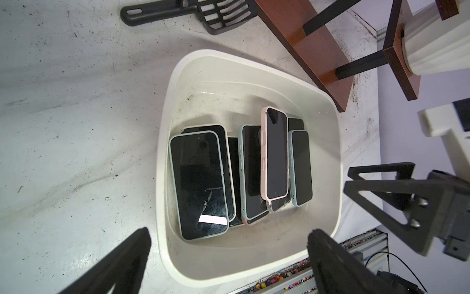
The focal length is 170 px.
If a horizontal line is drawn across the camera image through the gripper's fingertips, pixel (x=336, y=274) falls below it.
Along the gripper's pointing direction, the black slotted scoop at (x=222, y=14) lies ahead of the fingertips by 320 mm.
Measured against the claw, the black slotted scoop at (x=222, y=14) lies left.
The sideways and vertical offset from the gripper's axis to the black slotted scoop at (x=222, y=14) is 15 mm left and 153 mm up.
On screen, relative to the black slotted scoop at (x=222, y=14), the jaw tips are lower.
